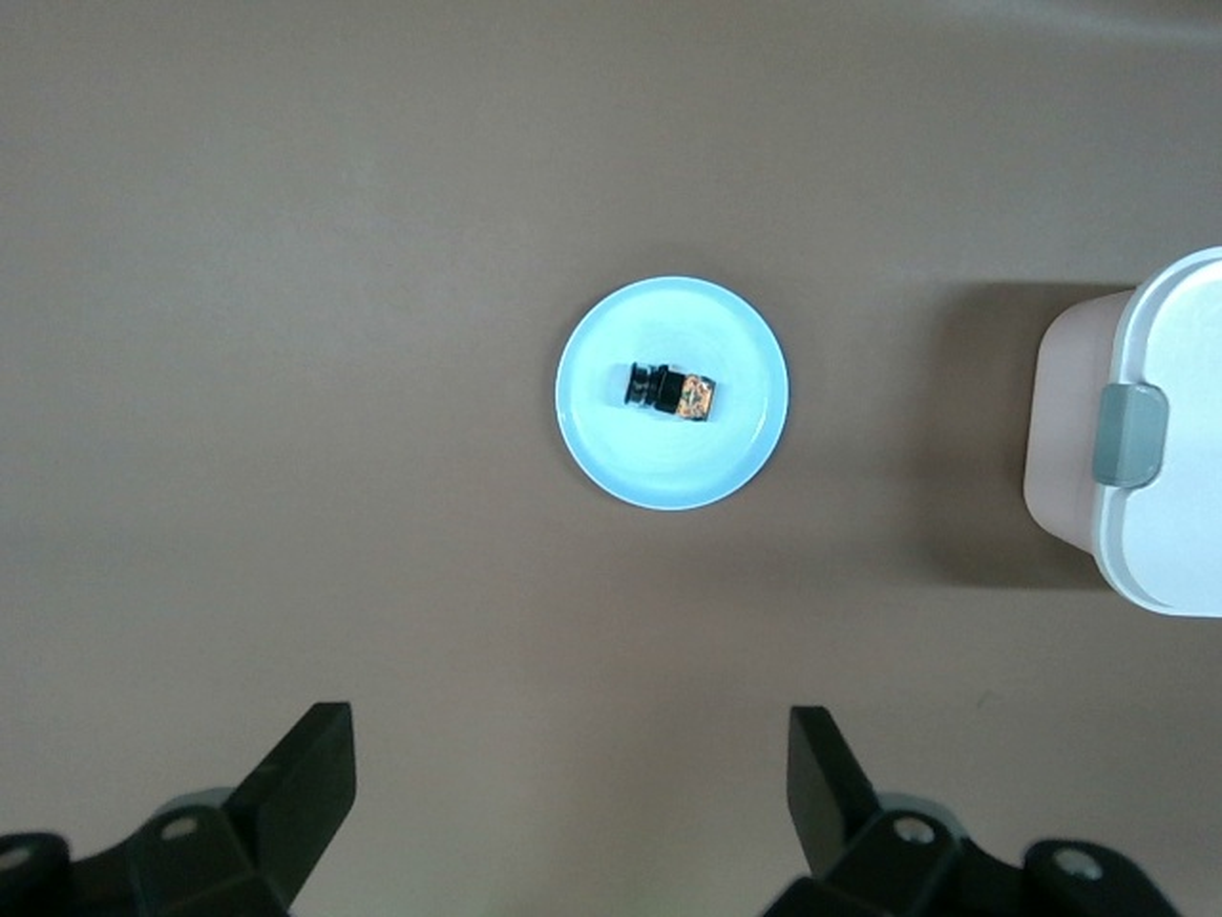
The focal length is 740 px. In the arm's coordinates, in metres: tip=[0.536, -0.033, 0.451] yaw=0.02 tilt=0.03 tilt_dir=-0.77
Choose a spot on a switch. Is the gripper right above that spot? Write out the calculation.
Switch: pixel (671, 390)
Spot straight below the gripper: (594, 482)
Gap right in the image ≈ 0.063 m
Gap up in the image ≈ 0.075 m
Image right, in the arm's axes = (cos(yaw), sin(yaw)) = (cos(0.02), sin(0.02)) = (1.000, 0.020)
Image up, in the arm's axes = (-sin(yaw), cos(yaw)) = (-0.020, 1.000)
Move = gap right · image right + gap up · image up = 0.063 · (1.000, 0.020) + 0.075 · (-0.020, 1.000) = (0.061, 0.076) m
New position = tip + move = (0.536, -0.033) + (0.061, 0.076) = (0.597, 0.043) m
Length of the move = √(0.061² + 0.076²) = 0.097 m
Lined up (within 0.02 m)? 0.097 ≥ 0.02, so no
